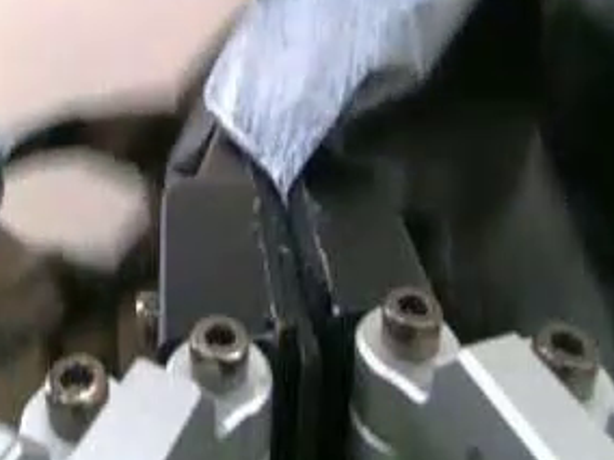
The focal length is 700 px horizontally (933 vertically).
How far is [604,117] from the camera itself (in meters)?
0.427

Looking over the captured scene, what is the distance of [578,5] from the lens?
43.4 centimetres

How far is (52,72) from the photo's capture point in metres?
0.590

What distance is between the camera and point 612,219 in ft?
1.407

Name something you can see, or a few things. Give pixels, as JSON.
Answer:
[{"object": "bag", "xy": [357, 5]}]

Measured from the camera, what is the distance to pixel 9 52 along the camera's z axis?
0.604 meters

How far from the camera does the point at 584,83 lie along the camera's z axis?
0.429 meters

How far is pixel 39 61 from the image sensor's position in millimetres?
594
